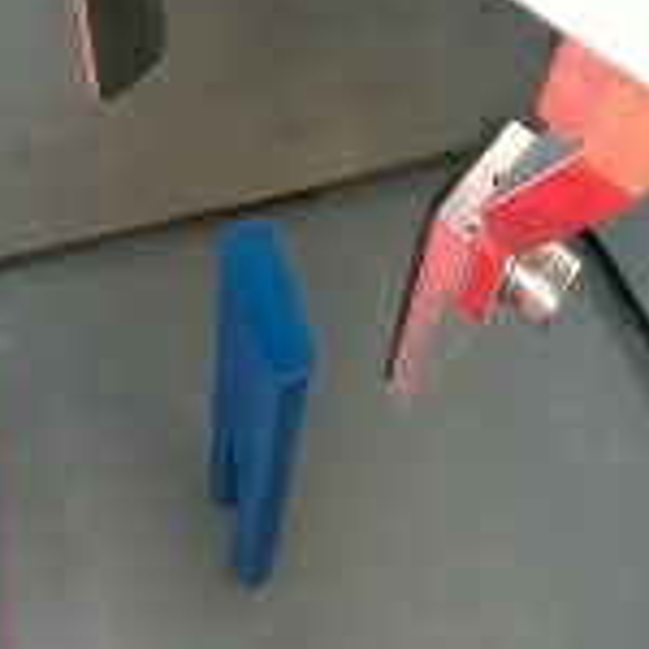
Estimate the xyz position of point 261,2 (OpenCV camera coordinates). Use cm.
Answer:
(-2.8, -10.8, 30.1)

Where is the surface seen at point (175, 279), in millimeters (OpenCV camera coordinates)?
(-66, -15, 294)

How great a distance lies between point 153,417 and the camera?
0.261m

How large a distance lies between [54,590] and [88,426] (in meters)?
0.050

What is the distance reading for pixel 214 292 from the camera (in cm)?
29.5

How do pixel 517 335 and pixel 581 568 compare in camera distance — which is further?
pixel 517 335

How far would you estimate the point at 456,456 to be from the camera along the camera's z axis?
0.915ft

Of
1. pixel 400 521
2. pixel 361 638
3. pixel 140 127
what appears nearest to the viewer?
pixel 361 638

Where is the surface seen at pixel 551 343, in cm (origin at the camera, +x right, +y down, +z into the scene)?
(9.9, 0.6, 31.4)

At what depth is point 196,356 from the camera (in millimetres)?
278

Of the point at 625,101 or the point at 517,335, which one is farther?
the point at 517,335

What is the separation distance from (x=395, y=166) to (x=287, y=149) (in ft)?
0.188

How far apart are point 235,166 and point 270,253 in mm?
139

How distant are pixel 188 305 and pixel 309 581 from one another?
10.4cm

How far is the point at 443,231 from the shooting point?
0.114 metres

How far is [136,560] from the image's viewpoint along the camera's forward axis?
0.233 meters

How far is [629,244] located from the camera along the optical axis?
32.9cm

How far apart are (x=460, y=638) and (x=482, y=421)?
0.070 metres

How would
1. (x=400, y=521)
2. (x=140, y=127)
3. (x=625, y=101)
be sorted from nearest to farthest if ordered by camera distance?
(x=625, y=101)
(x=400, y=521)
(x=140, y=127)

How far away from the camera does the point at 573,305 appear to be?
328 mm

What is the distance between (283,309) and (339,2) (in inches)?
7.19

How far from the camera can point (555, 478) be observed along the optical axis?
0.926ft

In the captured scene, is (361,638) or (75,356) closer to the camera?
(361,638)
